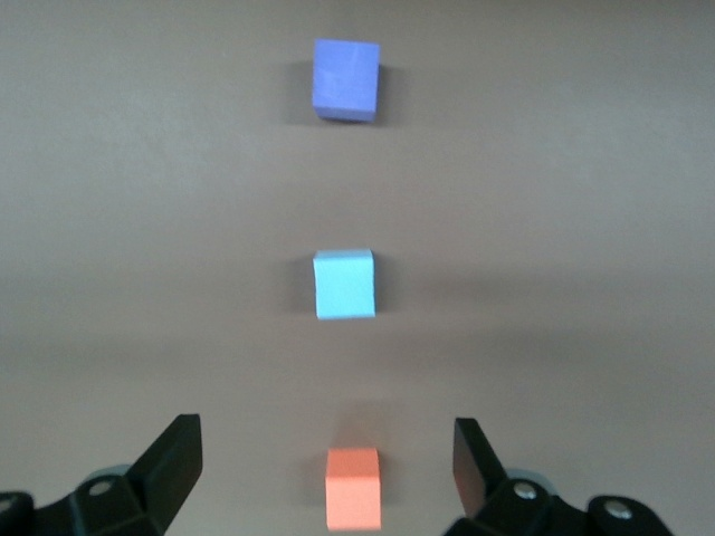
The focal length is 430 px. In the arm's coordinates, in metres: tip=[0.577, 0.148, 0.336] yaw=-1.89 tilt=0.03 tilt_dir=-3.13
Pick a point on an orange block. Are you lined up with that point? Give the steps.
Orange block: at (353, 507)
Spot straight below the gripper: (343, 288)
Gap right in the image ≈ 0.006 m
Gap up in the image ≈ -0.254 m
Image right, in the arm's axes = (cos(yaw), sin(yaw)) = (cos(-1.89), sin(-1.89)) = (-0.314, -0.949)
Image up, in the arm's axes = (-sin(yaw), cos(yaw)) = (0.949, -0.314)
Move = gap right × image right + gap up × image up = 0.006 × (-0.314, -0.949) + (-0.254) × (0.949, -0.314) = (-0.243, 0.074) m
Goal = tip + move = (0.577, 0.148) + (-0.243, 0.074) = (0.334, 0.222) m
Length of the move = √((-0.243)² + 0.074²) = 0.254 m
Lined up (within 0.02 m)? 0.254 ≥ 0.02, so no
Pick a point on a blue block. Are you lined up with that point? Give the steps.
Blue block: at (346, 66)
Spot straight below the gripper: (343, 288)
Gap right in the image ≈ 0.007 m
Gap up in the image ≈ 0.212 m
Image right, in the arm's axes = (cos(yaw), sin(yaw)) = (cos(-1.89), sin(-1.89)) = (-0.314, -0.949)
Image up, in the arm's axes = (-sin(yaw), cos(yaw)) = (0.949, -0.314)
Move = gap right × image right + gap up × image up = 0.007 × (-0.314, -0.949) + 0.212 × (0.949, -0.314) = (0.199, -0.073) m
Goal = tip + move = (0.577, 0.148) + (0.199, -0.073) = (0.776, 0.075) m
Length of the move = √(0.199² + (-0.073)²) = 0.212 m
Lined up (within 0.02 m)? 0.212 ≥ 0.02, so no
